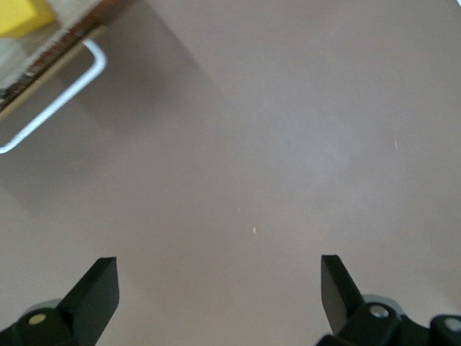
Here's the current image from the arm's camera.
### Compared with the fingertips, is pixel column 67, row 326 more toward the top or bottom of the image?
bottom

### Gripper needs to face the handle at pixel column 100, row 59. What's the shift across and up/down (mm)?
142 millimetres to the left / 118 millimetres up

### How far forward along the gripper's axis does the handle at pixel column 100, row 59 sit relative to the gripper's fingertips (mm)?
about 228 millimetres

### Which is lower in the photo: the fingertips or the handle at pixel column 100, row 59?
the fingertips

